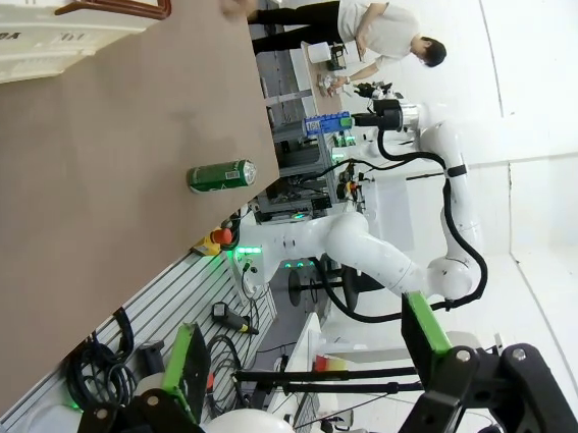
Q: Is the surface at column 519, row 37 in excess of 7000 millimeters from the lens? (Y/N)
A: N
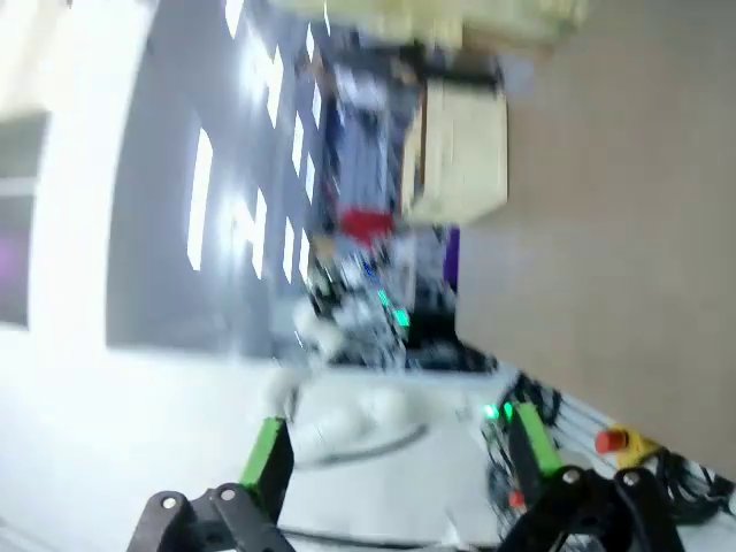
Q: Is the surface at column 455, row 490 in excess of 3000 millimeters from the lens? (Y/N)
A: N
